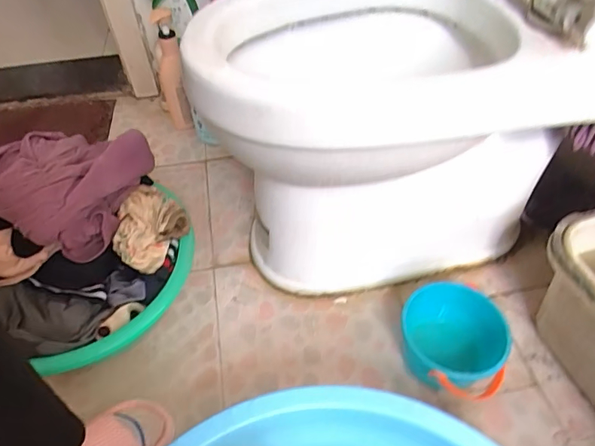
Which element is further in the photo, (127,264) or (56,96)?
(56,96)

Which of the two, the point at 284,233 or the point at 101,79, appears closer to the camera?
the point at 284,233

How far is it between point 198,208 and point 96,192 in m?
0.328

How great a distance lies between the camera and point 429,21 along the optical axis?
68.0 centimetres

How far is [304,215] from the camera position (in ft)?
2.185

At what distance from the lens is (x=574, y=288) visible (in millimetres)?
545

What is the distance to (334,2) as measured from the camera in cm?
63.3

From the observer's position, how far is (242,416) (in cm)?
44.6

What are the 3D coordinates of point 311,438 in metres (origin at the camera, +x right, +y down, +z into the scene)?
(0.015, 0.236, 0.471)

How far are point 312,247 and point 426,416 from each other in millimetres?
324

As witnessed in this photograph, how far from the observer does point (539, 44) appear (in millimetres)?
475

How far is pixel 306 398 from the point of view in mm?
459

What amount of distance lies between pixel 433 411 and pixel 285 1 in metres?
0.552

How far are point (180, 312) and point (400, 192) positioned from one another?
0.403m

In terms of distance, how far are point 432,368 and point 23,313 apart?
54.1 cm

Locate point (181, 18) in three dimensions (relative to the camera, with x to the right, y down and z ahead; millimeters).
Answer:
(-263, -466, 982)

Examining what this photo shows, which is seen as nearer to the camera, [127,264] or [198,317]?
[127,264]

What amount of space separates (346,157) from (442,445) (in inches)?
12.09

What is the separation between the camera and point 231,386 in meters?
0.636

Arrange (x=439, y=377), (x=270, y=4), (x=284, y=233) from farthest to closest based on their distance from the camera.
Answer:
(x=284, y=233)
(x=270, y=4)
(x=439, y=377)

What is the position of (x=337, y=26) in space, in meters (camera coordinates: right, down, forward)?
(0.063, -0.314, 0.690)

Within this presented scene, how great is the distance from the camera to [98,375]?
25.16 inches

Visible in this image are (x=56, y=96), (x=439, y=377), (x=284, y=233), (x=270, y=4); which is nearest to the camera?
(x=439, y=377)
